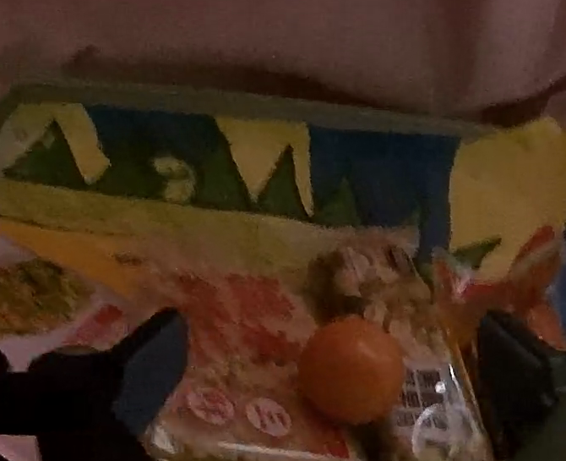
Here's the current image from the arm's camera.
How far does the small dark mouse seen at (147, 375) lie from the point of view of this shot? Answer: not in the image
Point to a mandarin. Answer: (350, 369)
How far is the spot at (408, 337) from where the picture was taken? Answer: approx. 23 centimeters
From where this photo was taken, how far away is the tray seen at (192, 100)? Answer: approx. 36 centimeters
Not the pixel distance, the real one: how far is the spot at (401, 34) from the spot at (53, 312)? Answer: approx. 33 centimeters
